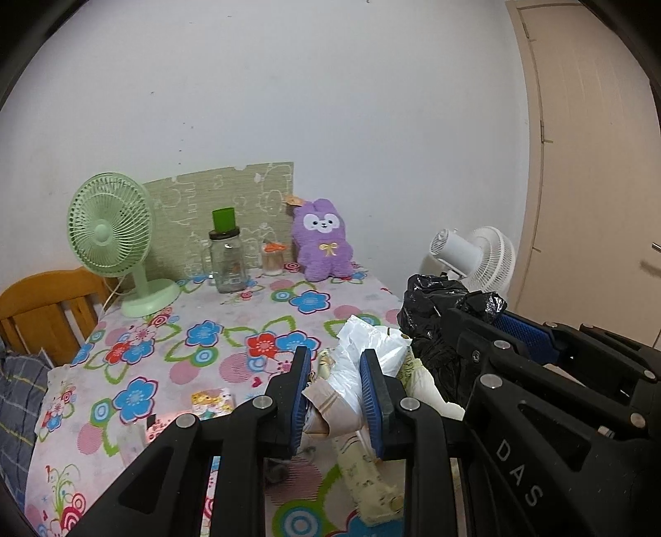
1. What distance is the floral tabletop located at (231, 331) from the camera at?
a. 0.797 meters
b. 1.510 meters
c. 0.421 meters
c. 0.421 meters
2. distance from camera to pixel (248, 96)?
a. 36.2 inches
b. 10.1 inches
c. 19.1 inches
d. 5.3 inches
c. 19.1 inches
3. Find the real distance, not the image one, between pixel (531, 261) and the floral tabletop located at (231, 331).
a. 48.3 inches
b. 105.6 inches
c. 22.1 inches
a. 48.3 inches
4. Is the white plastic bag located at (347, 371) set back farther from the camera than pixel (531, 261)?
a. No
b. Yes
a. No
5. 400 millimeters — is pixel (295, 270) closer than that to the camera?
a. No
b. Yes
a. No
